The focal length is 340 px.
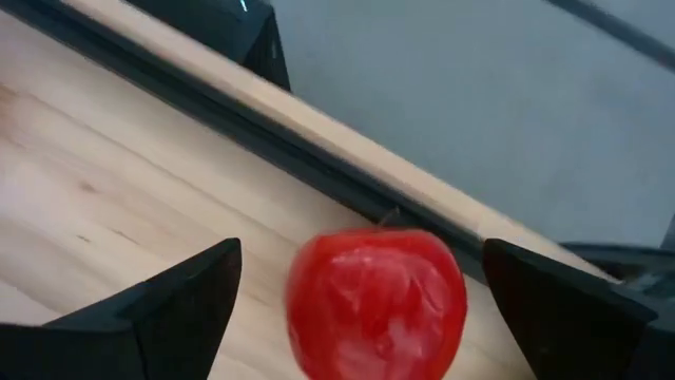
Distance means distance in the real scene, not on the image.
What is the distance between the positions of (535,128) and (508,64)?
0.232 m

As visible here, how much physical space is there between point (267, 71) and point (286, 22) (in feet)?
1.785

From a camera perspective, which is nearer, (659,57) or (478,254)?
(478,254)

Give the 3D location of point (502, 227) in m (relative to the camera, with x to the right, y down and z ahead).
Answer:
(0.097, 0.020, 0.197)

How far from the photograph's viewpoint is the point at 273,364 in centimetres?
18.9

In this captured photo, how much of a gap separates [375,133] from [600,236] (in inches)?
30.96

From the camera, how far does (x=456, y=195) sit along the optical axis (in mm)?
200

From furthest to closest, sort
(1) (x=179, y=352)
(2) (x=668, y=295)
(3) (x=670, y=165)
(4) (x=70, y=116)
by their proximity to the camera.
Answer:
(3) (x=670, y=165) > (4) (x=70, y=116) > (2) (x=668, y=295) > (1) (x=179, y=352)

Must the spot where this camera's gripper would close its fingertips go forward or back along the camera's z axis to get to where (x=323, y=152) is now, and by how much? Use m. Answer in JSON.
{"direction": "forward", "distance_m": 0.082}

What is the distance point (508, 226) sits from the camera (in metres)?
0.198

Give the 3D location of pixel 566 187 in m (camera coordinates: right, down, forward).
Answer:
(0.748, -0.015, 1.092)

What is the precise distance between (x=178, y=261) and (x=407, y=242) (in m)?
0.135

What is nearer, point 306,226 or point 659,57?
point 306,226

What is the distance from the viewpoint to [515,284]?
3.60 inches

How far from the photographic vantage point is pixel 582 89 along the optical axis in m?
1.144

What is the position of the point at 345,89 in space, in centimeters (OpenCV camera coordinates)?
(3.5, -33.1, 110.1)

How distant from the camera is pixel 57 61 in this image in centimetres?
20.9

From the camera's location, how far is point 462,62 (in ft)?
3.735

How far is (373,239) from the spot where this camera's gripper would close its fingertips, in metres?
0.026

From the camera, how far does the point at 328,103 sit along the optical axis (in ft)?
3.576

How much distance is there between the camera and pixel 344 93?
109.8 centimetres

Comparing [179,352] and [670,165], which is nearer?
[179,352]

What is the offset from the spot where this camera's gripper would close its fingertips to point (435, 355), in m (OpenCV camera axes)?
(0.025, 0.040, 0.012)

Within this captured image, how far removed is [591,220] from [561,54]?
56.7 centimetres

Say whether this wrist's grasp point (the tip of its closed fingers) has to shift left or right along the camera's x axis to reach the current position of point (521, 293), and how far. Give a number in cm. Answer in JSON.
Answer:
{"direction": "right", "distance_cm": 3.9}

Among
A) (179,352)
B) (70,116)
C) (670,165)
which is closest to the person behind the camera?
(179,352)

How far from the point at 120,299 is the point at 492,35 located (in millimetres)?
1356
